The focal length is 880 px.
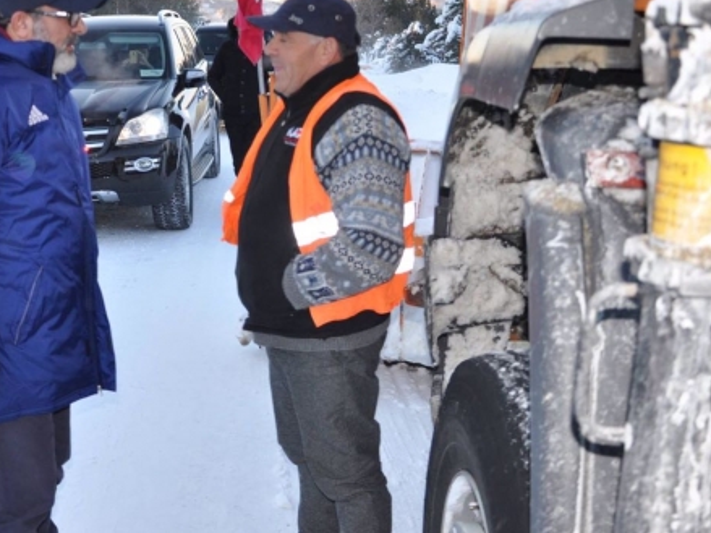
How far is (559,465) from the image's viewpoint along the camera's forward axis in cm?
152

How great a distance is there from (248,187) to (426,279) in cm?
63

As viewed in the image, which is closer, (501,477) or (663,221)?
(663,221)

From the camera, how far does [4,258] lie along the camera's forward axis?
247 cm

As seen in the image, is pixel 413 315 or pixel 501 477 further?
pixel 413 315

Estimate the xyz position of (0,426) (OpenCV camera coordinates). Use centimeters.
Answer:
(-104, 47, 257)

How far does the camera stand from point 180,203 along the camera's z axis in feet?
26.4

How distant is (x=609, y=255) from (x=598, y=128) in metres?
0.23

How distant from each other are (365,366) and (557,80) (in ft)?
3.38

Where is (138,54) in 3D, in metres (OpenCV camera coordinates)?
(-2.15, -2.10, 8.57)

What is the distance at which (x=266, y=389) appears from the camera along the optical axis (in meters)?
4.76

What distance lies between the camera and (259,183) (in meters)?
2.65

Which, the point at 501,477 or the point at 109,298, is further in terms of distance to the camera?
the point at 109,298

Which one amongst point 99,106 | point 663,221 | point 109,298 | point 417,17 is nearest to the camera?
point 663,221

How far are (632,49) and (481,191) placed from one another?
1033mm

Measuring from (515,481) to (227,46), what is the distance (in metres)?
6.24

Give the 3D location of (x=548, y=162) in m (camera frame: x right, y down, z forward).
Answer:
(0.35, -0.19, 1.62)

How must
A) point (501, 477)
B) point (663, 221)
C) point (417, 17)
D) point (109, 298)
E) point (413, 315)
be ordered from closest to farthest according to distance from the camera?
1. point (663, 221)
2. point (501, 477)
3. point (413, 315)
4. point (109, 298)
5. point (417, 17)

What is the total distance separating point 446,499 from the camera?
2156 mm

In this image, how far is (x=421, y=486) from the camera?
3781 millimetres

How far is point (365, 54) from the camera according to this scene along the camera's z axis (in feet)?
139

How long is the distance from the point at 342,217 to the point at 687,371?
1407 millimetres

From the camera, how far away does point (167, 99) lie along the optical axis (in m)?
7.96
